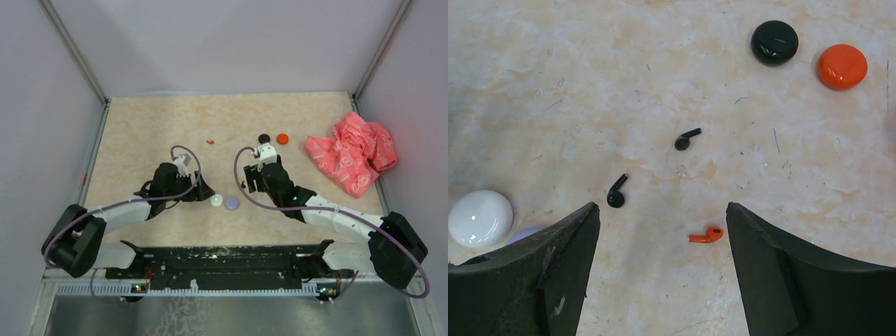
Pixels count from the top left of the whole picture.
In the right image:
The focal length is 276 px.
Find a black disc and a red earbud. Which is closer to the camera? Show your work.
Black disc: at (775, 42), depth: about 28.1 cm
Red earbud: at (706, 236), depth: about 24.9 cm
Comparison: 24.9 < 28.1
Closer: red earbud
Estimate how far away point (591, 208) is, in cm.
13.2
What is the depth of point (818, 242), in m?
0.256
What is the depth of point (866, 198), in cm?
26.8
